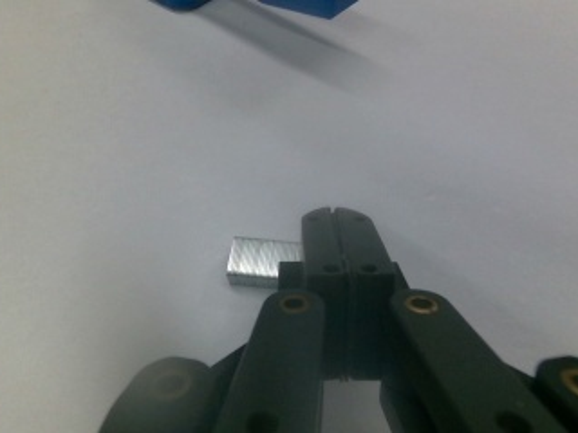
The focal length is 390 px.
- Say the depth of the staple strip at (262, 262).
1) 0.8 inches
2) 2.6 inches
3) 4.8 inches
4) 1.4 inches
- 3)
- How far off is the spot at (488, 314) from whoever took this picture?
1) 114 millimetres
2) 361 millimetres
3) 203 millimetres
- 1)
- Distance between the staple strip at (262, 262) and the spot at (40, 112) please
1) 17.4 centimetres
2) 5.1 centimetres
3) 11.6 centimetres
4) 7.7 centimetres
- 3)
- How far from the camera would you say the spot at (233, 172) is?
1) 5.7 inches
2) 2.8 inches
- 1)
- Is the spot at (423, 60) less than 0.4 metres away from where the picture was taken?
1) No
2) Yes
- 2)
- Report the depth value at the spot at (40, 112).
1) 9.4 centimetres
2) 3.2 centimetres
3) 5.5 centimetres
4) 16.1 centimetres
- 4)
